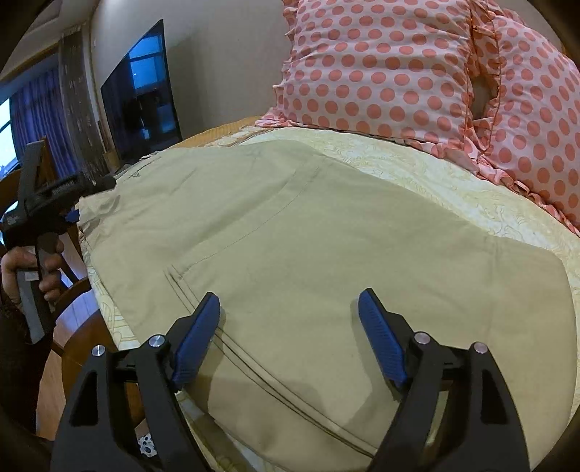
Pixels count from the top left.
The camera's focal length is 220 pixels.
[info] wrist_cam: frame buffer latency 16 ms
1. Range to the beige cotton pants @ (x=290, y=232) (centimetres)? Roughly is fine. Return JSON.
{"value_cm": 17}
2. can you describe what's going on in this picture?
a large piece of khaki-green fabric is spread over a bed with a cream patterned cover, and two dark gripper jaws with blue tips reach in from the bottom. ruffled pink pillows sit at the back. on the left, a hand is holding a black device, with a dark screen and a curtain behind it.
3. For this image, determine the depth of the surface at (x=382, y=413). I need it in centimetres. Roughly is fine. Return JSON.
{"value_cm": 7}
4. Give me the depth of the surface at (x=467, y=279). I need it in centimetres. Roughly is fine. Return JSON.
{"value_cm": 11}
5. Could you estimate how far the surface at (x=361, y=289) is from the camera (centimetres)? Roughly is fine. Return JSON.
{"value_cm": 12}
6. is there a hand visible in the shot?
yes, on the left side
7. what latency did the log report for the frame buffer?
the log reported a frame buffer latency of 16 ms.
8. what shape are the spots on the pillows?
the spots are round.
